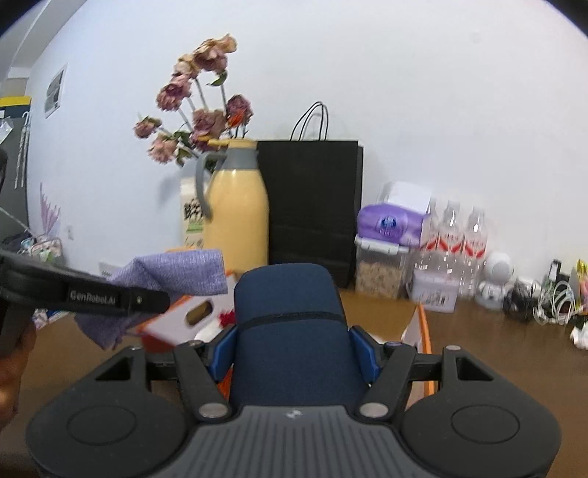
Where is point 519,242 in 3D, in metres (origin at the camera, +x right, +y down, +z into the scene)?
(0.570, -0.059, 0.521)

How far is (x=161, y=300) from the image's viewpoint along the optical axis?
20.2 cm

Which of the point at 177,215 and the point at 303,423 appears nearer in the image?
the point at 303,423

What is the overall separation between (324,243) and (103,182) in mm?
1089

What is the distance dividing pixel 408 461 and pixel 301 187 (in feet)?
1.941

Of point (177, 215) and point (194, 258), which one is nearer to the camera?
point (194, 258)

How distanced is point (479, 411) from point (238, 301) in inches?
4.50

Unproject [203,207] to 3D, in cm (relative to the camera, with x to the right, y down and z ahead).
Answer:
(-17.2, -10.7, 48.5)

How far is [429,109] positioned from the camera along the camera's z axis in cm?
52.3

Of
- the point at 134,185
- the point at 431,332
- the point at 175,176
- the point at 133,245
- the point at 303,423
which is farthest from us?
the point at 133,245

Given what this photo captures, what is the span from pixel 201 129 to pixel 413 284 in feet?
1.849

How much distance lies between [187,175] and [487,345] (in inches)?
36.74

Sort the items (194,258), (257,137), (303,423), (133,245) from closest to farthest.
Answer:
1. (303,423)
2. (194,258)
3. (257,137)
4. (133,245)

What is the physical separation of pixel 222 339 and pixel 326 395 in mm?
48

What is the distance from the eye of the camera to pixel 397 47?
49.3 cm

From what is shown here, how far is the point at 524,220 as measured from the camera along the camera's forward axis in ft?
1.646

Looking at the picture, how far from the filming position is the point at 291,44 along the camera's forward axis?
581mm

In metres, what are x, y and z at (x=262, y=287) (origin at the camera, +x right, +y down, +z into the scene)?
(-0.016, 0.011, 0.134)

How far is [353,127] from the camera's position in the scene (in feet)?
1.986

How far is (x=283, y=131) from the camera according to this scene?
66.9 cm

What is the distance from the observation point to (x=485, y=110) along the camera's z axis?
0.465m

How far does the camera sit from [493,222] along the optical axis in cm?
53.9

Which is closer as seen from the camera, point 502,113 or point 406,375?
point 406,375
